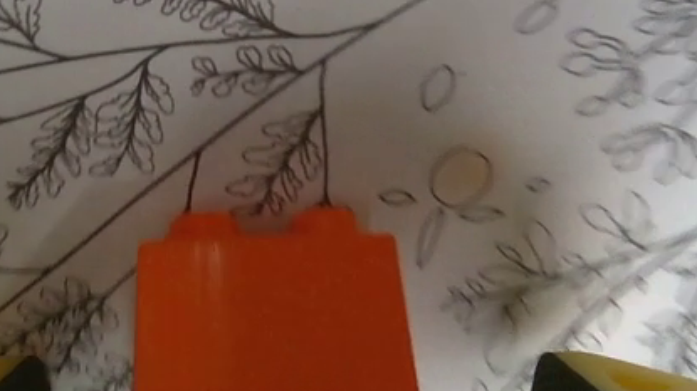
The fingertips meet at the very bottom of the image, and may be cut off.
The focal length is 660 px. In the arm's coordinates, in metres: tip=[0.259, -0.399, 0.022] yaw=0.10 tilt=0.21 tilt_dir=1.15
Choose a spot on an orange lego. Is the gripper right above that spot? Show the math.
Orange lego: at (276, 363)
Where the gripper would land: (290, 384)
Gap right in the image: about -0.003 m
Gap up in the image: about 0.015 m
Image right, in the arm's axes = (cos(yaw), sin(yaw)) = (cos(0.10), sin(0.10)) = (0.995, 0.100)
Image up, in the arm's axes = (-sin(yaw), cos(yaw)) = (-0.100, 0.995)
Move = gap right * image right + gap up * image up = -0.003 * (0.995, 0.100) + 0.015 * (-0.100, 0.995) = (-0.004, 0.015) m
Goal = tip + move = (0.259, -0.399) + (-0.004, 0.015) = (0.255, -0.384) m
Length of the move = sqrt((-0.004)^2 + 0.015^2) = 0.016 m
Lined up (within 0.02 m)? 0.016 < 0.02, so yes
